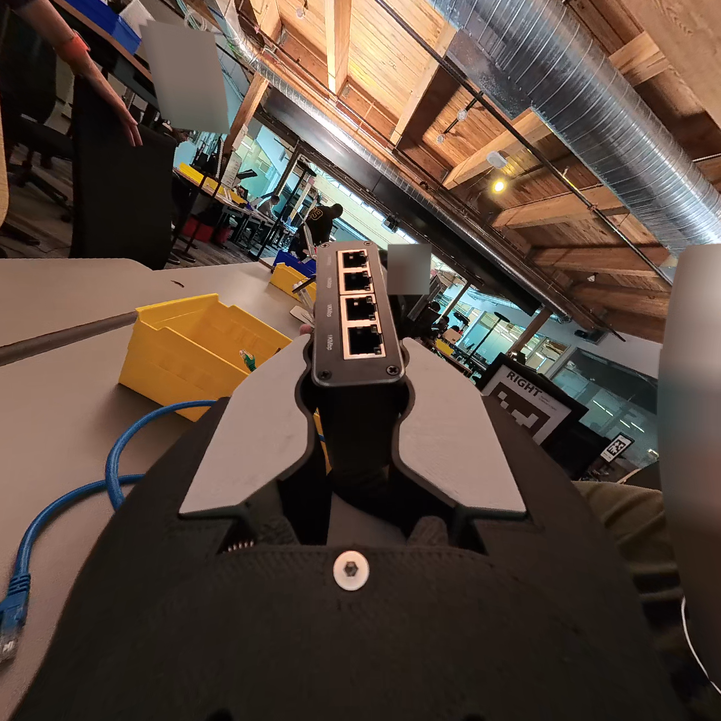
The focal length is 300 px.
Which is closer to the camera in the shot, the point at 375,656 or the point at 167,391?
the point at 375,656

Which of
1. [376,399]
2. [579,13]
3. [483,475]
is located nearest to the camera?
[483,475]

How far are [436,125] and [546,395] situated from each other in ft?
17.923

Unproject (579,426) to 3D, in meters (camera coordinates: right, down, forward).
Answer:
(1.226, 0.370, 1.689)

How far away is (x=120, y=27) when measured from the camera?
1.516 meters

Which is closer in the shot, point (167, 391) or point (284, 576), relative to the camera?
point (284, 576)

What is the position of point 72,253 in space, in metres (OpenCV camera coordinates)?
(-0.695, -0.259, 0.730)

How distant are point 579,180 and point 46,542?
5.281 metres

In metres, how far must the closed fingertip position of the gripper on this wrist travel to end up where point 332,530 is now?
0.320

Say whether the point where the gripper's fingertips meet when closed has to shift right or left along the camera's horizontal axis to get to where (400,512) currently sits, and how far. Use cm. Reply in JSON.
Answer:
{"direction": "right", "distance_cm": 6.0}

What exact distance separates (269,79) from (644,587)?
6.887m

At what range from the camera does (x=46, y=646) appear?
0.173 meters

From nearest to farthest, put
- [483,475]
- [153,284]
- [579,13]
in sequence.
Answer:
[483,475] < [153,284] < [579,13]

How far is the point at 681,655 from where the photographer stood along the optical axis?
0.271 m

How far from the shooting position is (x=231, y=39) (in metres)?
4.486

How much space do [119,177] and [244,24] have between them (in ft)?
19.771

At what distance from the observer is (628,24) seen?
218.7cm

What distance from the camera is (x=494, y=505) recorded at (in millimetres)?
63

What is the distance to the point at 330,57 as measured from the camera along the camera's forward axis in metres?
4.127

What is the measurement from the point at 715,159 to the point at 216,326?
4.167m

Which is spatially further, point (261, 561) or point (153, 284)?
point (153, 284)

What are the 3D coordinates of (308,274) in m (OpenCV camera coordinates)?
(-0.340, -0.567, 1.990)

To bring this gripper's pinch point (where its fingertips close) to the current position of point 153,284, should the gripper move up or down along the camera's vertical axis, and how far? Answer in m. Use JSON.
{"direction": "up", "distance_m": 0.155}

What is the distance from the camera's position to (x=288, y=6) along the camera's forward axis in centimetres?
433.8

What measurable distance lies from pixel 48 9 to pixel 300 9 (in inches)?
211.02

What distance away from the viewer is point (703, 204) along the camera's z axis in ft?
7.088

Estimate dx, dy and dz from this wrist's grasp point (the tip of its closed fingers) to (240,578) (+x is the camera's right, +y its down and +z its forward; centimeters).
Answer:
(-1.9, 4.4, -9.5)
